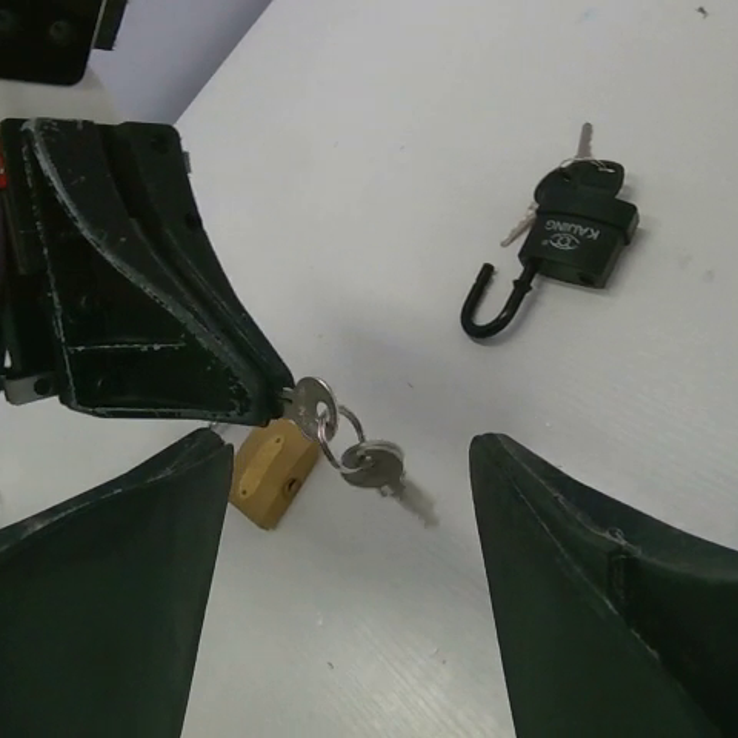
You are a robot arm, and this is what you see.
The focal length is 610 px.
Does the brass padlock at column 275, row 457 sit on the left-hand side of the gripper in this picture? yes
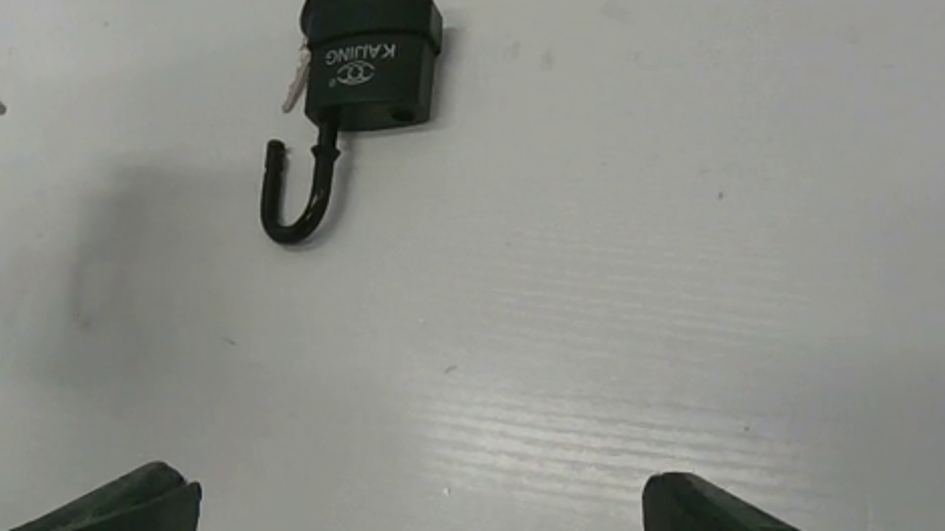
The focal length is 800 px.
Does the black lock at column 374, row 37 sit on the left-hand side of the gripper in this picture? yes
